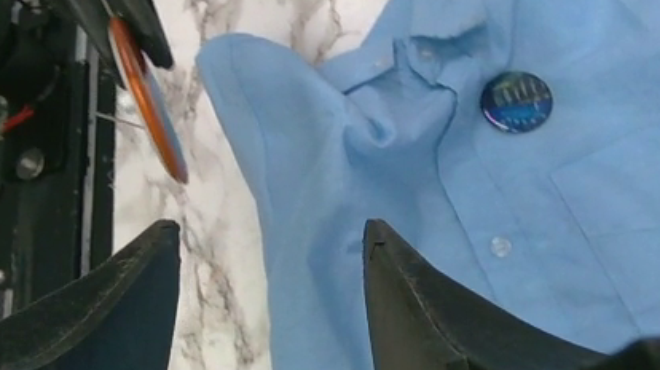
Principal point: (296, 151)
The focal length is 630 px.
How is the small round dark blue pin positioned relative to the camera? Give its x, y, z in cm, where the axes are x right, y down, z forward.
(14.1, -3.2, 39.9)

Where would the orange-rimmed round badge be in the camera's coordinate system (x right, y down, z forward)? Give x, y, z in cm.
(-3.9, -2.1, 14.6)

